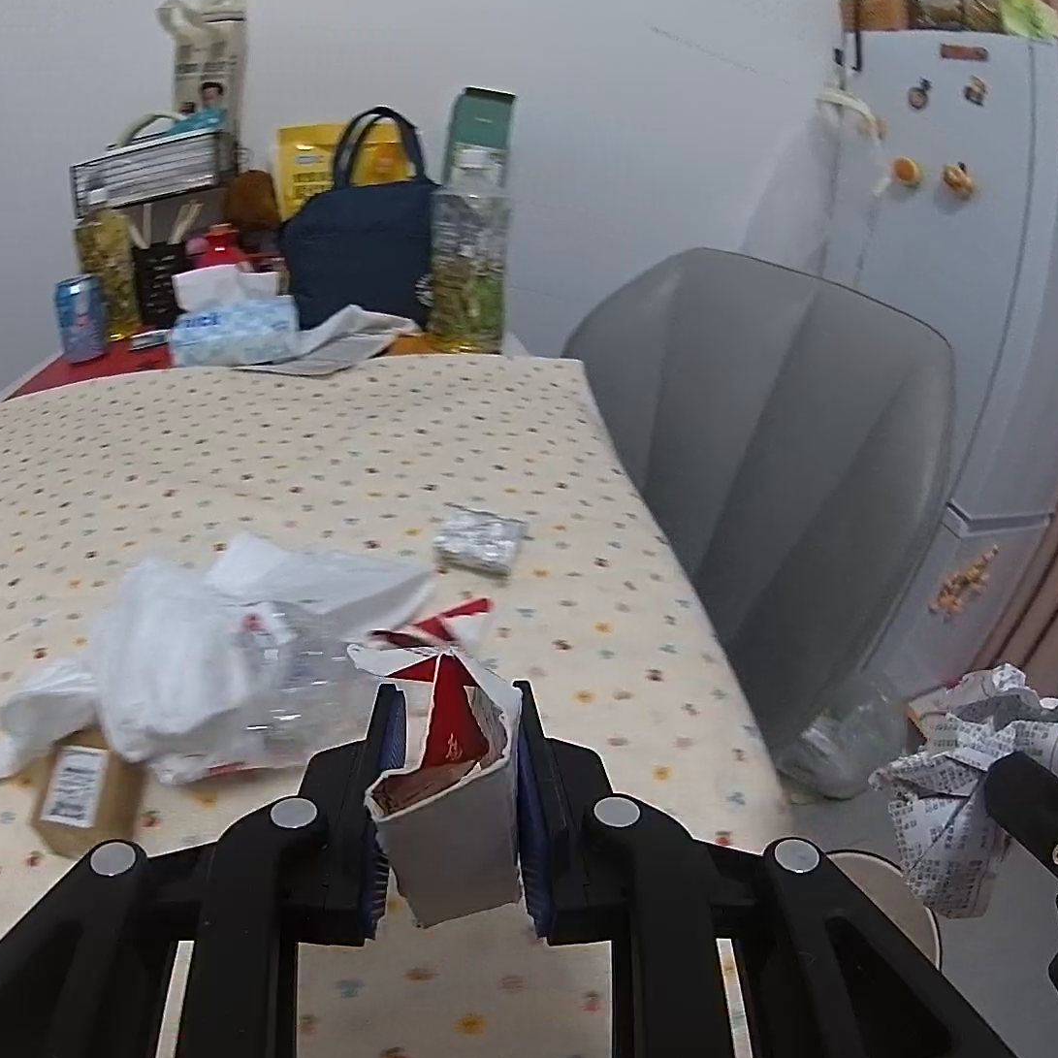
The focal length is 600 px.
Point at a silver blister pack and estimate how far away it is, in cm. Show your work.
Location: (480, 542)
Opposite edges: (438, 531), (519, 552)
Apparent size = sqrt((519 - 438)^2 + (552 - 531)^2) = 84 px
Physical size ≈ 4.5 cm
Depth = focal length * physical size / apparent size = 600 * 4.5 / 84 = 32.1 cm
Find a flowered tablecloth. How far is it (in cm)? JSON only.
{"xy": [257, 474], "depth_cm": 40.9}
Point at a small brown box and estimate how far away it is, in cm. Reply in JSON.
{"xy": [78, 789], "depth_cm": 17.1}
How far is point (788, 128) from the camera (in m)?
0.819
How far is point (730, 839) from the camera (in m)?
0.195
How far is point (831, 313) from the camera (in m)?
0.513
